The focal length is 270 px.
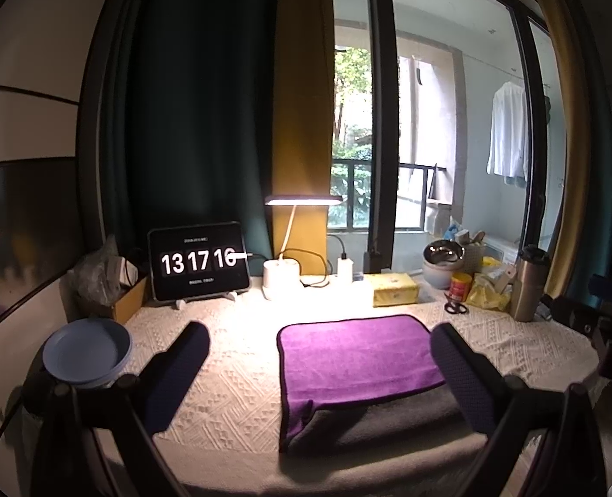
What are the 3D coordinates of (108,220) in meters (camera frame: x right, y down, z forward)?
(-0.514, -0.072, 0.551)

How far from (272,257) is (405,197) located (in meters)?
2.354

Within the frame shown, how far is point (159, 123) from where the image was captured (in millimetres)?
548

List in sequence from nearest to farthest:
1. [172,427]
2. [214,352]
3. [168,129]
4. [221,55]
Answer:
1. [172,427]
2. [214,352]
3. [221,55]
4. [168,129]

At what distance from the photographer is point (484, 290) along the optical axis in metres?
0.546

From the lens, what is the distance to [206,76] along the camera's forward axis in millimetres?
524

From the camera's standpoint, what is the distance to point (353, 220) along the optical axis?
2522 mm

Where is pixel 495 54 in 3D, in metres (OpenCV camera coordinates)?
(1.903, -2.007, 1.639)

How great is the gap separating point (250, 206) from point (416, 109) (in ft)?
9.109

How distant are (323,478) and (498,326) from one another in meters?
0.485

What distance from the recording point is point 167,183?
1.997ft

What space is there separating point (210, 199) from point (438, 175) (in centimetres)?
243.9

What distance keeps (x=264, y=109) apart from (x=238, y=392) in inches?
22.99

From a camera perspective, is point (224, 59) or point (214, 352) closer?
point (214, 352)

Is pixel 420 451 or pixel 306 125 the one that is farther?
pixel 306 125

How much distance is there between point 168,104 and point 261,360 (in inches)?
24.57

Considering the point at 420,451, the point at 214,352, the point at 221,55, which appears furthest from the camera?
the point at 221,55

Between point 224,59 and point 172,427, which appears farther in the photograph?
point 224,59

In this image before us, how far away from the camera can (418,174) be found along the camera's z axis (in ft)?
7.999

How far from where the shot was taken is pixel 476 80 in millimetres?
1788

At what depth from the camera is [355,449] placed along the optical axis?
245mm

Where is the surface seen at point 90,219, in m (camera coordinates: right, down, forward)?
(-0.545, -0.073, 0.507)

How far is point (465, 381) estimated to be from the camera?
0.239 ft
